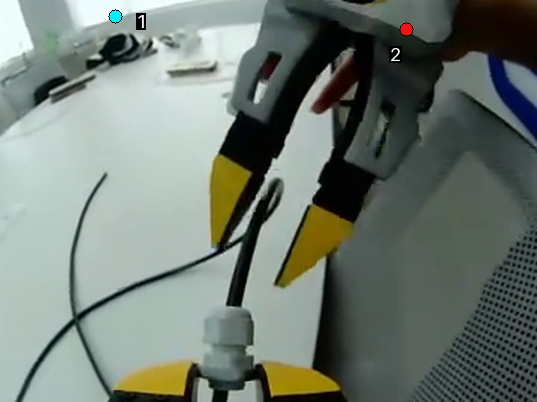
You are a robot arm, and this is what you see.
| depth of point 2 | 94 millimeters. |
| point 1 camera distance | 1936 millimeters. |
